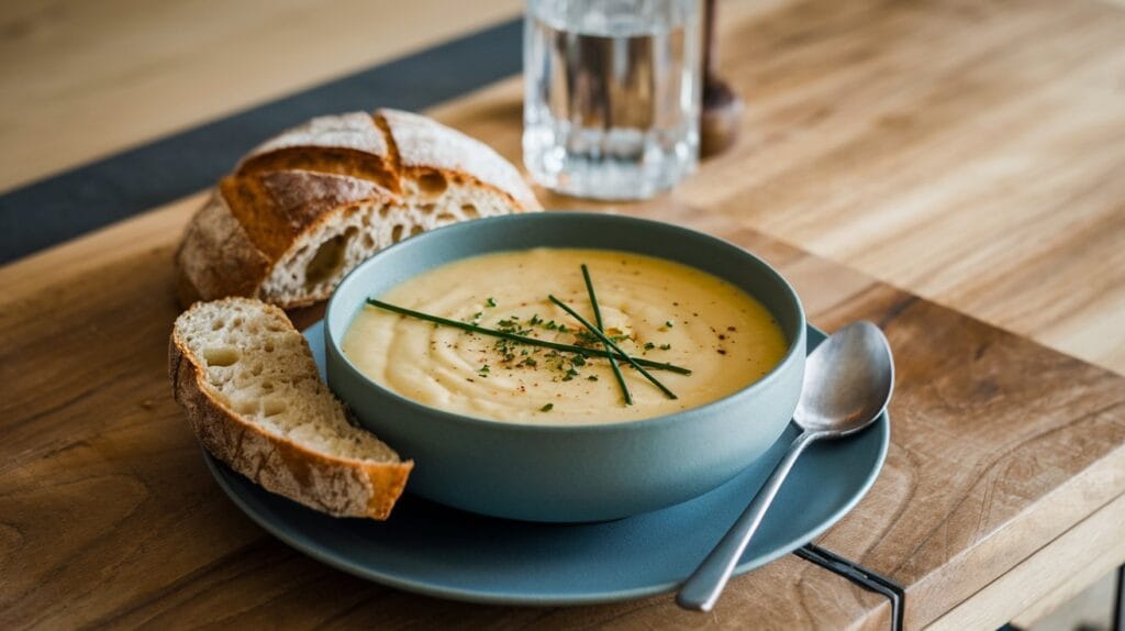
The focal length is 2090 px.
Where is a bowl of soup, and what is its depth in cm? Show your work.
Position in the image: (568, 363)
Edge pixels: (325, 353), (801, 367)
Apparent size = √((801 − 325)² + (367 − 353)²) = 476 px
True size ≈ 16.0 cm
Depth = focal length × true size ÷ apparent size = 2090 × 16.0 ÷ 476 = 70.3 cm
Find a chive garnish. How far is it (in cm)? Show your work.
Position in the image: (518, 336)
Edge pixels: (367, 302), (691, 373)
Apparent size = √((691 − 367)² + (373 − 302)²) = 332 px
True size ≈ 11.3 cm
Depth = focal length × true size ÷ apparent size = 2090 × 11.3 ÷ 332 = 71.1 cm
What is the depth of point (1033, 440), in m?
0.763
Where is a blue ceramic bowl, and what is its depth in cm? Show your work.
Position in the image: (581, 449)
Edge pixels: (329, 378), (798, 395)
Apparent size = √((798 − 329)² + (395 − 378)²) = 469 px
True size ≈ 14.9 cm
Depth = focal length × true size ÷ apparent size = 2090 × 14.9 ÷ 469 = 66.4 cm
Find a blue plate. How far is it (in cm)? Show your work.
Position in the image: (570, 548)
Edge pixels: (262, 526), (875, 480)
Apparent size = √((875 − 262)² + (526 − 480)²) = 615 px
True size ≈ 19.7 cm
Depth = focal length × true size ÷ apparent size = 2090 × 19.7 ÷ 615 = 66.9 cm
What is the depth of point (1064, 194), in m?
0.997
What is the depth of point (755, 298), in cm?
75.1
